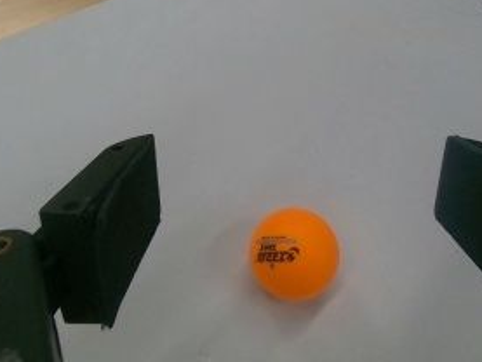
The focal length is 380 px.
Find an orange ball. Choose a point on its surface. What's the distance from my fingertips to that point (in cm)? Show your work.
Where the fingertips would meet: pixel (293, 159), depth ≈ 11.2 cm
Orange ball: pixel (293, 244), depth ≈ 15.3 cm
Forward = object depth − fingertip depth = 15.3 − 11.2 = 4.1 cm
Right of the fingertips ≈ 0.4 cm
Down from the fingertips ≈ 3.5 cm
Straight-line distance = √(forward² + right² + down²) = √(4.1² + 0.4² + 3.5²) = 5.4 cm
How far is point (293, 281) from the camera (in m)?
0.153
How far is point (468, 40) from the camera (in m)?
0.322
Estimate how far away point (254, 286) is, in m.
0.179
